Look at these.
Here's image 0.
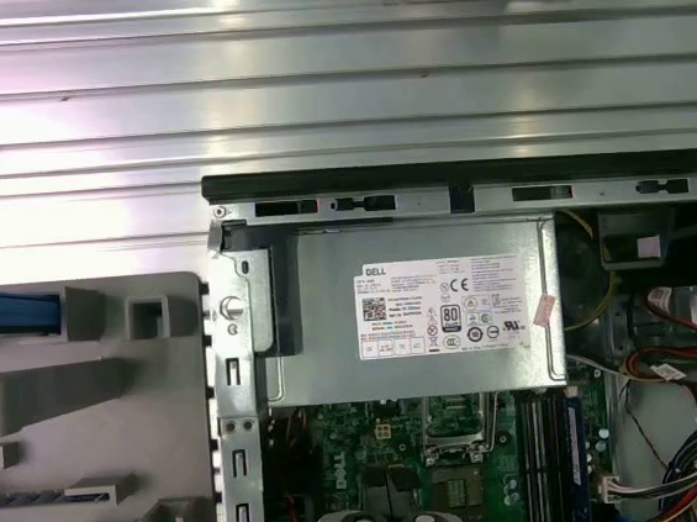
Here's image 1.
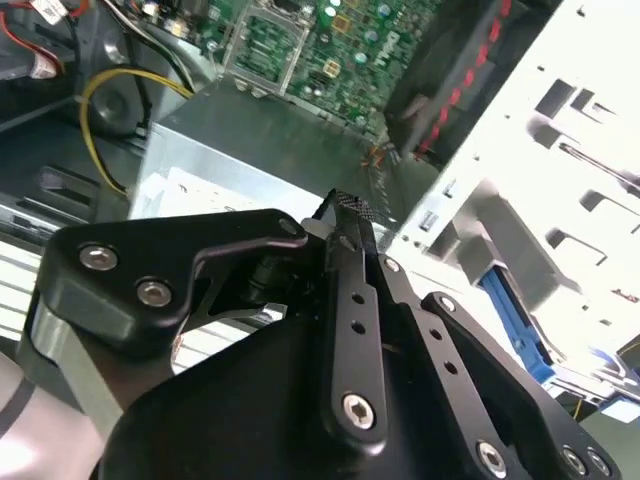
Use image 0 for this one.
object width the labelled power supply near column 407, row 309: 8.3 cm
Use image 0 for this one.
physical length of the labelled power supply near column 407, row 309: 14.3 cm
